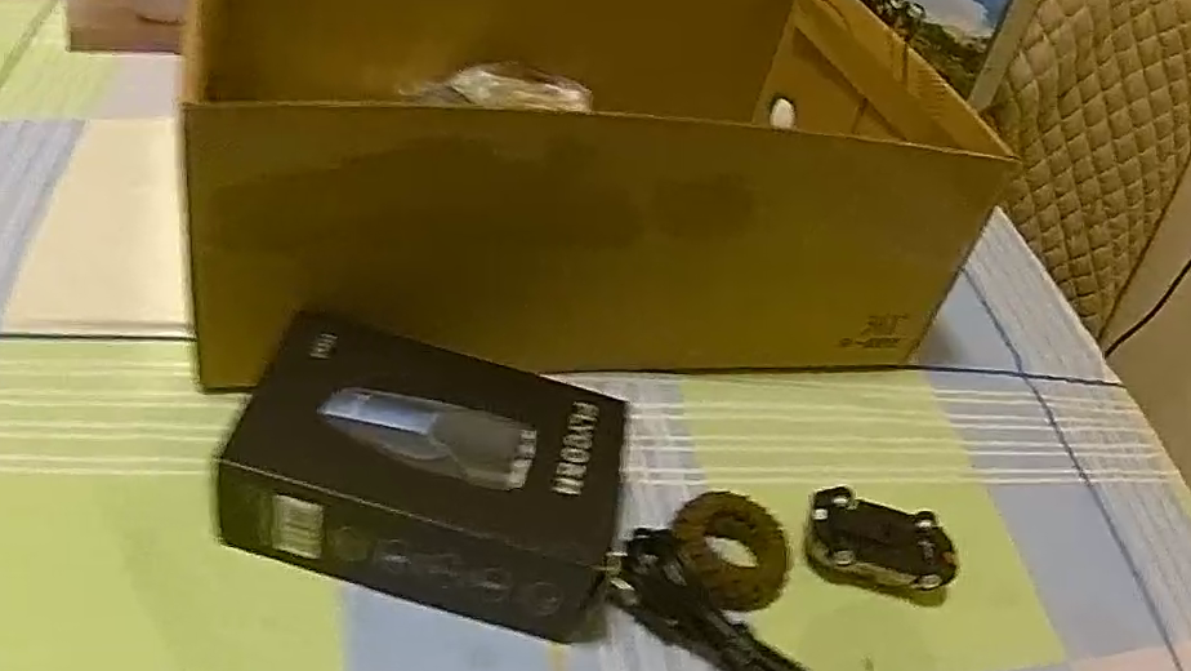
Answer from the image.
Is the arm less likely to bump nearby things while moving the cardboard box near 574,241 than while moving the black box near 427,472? No
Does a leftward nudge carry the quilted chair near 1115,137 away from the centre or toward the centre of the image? Toward the centre
